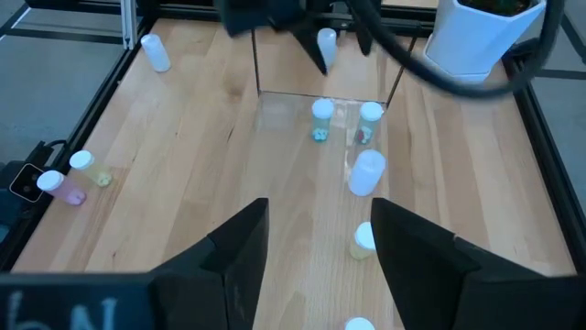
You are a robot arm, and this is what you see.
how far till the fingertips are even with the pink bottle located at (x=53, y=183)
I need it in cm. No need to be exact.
24 cm.
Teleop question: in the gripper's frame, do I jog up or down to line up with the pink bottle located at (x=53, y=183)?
Down.
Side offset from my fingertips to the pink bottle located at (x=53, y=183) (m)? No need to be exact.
0.31 m to the left.
